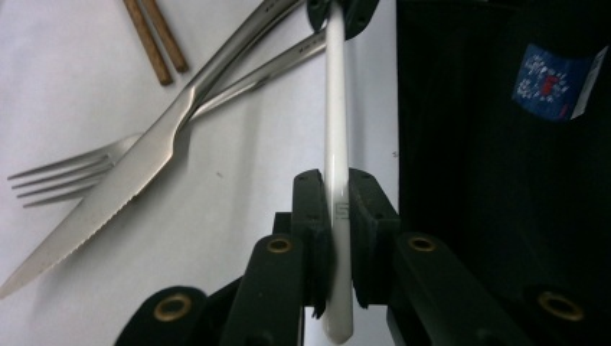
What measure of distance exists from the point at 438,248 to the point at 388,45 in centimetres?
16.0

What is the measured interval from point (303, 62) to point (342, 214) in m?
0.123

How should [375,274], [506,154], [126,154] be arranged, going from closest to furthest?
[375,274]
[126,154]
[506,154]

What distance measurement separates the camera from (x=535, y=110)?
0.672 feet

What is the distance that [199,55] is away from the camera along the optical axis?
0.185m

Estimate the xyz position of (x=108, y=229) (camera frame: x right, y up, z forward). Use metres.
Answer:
(-0.100, -0.029, 0.158)

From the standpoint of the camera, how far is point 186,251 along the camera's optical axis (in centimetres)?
15.8

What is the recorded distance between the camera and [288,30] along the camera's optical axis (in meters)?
0.192

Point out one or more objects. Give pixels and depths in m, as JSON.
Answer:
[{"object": "knife", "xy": [136, 163], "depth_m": 0.155}, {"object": "brown chopsticks", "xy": [149, 41], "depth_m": 0.176}]

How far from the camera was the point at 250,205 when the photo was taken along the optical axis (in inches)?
6.51

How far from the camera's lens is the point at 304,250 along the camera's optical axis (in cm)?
7.3

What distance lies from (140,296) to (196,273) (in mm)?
28

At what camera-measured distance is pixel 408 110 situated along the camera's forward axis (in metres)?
0.226

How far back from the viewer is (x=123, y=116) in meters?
0.173

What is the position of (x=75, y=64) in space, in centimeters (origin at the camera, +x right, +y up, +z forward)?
(-13.2, 6.3, 17.8)

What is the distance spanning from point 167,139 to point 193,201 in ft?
0.114

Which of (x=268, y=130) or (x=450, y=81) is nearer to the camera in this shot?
(x=268, y=130)

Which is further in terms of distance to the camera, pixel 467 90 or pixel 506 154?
pixel 467 90
